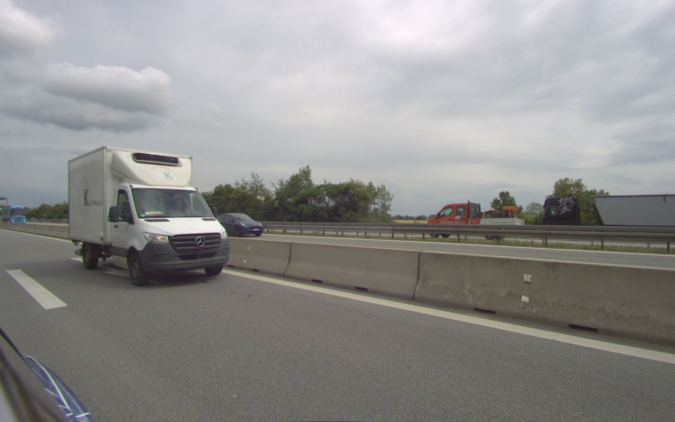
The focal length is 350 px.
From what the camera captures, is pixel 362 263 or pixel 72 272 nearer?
pixel 362 263

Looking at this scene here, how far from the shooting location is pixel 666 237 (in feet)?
42.1

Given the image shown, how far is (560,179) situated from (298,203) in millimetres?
47700

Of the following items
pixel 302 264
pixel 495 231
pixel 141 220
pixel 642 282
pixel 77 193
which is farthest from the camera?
pixel 495 231

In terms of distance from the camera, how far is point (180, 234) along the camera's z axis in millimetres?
8793

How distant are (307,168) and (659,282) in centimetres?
6868

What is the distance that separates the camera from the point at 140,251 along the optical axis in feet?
26.8

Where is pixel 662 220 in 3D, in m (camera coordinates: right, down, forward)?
(24.63, 0.80, 26.14)

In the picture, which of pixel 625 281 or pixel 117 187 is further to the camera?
pixel 117 187

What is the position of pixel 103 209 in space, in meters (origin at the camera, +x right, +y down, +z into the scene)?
(-6.28, -0.02, 9.65)

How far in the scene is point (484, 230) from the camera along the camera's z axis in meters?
17.1

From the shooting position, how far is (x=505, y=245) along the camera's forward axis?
1648 centimetres

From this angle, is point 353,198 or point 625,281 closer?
point 625,281

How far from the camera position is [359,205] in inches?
2296

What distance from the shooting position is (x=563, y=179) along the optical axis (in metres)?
61.9

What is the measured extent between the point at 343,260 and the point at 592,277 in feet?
13.8

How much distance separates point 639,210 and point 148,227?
33.6 m

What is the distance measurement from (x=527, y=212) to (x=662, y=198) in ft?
46.8

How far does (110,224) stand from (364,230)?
603 inches

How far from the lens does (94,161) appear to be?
9425mm

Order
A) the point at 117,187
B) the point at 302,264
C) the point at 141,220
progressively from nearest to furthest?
1. the point at 302,264
2. the point at 141,220
3. the point at 117,187

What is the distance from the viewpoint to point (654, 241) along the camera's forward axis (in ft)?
42.7

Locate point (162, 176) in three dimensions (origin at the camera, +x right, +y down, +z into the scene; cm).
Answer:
(-501, -96, 1038)
